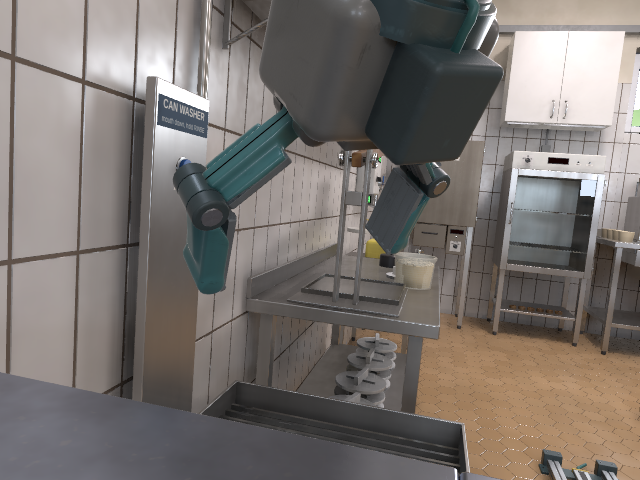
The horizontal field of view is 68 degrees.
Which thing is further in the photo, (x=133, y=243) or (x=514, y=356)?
(x=514, y=356)

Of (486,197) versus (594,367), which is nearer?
(594,367)

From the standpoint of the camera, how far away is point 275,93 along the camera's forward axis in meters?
0.175

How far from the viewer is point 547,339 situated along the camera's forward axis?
3.857 m

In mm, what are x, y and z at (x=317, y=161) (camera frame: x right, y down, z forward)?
(-11, -332, 1996)

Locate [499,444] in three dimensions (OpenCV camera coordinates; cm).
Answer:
(79.3, 90.3, 208.4)

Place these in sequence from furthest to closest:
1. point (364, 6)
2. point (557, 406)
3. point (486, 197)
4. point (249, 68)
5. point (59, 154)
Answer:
point (486, 197), point (557, 406), point (249, 68), point (59, 154), point (364, 6)

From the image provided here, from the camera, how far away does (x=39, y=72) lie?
0.603 metres

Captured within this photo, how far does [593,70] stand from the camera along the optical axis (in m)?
3.716

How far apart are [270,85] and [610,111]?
170.17 inches

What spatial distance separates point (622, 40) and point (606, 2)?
534mm

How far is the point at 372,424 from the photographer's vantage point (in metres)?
1.111

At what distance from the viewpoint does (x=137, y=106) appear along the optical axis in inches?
31.51

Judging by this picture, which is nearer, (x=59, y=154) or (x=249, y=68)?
(x=59, y=154)

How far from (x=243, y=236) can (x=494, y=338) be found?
303.3 centimetres

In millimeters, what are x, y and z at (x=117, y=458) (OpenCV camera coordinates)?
(-119, 128, 276)

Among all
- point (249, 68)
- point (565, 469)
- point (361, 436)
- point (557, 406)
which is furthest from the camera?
point (557, 406)

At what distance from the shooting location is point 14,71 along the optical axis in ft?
1.870

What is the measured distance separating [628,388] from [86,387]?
319.9cm

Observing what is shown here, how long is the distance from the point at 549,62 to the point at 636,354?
239.0cm

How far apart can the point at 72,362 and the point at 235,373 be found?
2.234ft

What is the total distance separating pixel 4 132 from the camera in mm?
564

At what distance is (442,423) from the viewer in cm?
107.1
